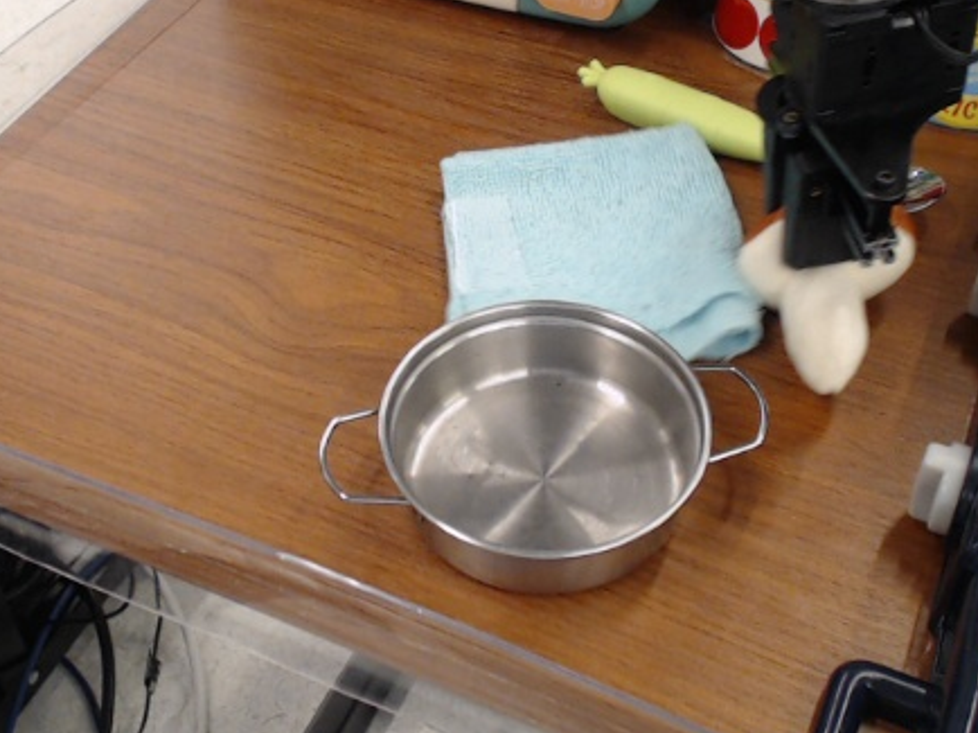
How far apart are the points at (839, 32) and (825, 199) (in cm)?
5.2
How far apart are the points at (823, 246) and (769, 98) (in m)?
0.050
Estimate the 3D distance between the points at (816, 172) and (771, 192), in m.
0.048
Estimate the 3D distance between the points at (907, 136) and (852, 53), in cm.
2.9
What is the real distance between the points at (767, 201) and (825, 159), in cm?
5.2
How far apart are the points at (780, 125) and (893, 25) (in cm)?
6.0
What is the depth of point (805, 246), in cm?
42.5
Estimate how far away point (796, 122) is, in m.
0.435
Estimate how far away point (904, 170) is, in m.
0.382
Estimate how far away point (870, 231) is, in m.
0.391
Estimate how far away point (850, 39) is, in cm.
38.2
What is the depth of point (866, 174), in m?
0.382
